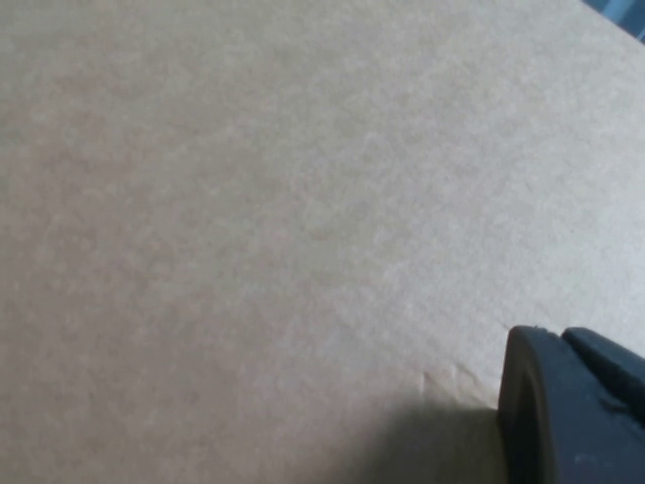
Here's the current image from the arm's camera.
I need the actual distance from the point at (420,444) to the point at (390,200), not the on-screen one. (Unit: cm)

7.0 cm

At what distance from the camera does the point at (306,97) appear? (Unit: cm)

19.2 cm

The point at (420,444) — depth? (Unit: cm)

13.8 cm

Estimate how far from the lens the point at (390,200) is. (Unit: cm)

17.8 cm

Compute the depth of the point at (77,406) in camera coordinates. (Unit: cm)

12.3 cm

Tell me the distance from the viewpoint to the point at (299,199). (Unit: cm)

16.9 cm

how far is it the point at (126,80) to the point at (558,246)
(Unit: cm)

13.6 cm

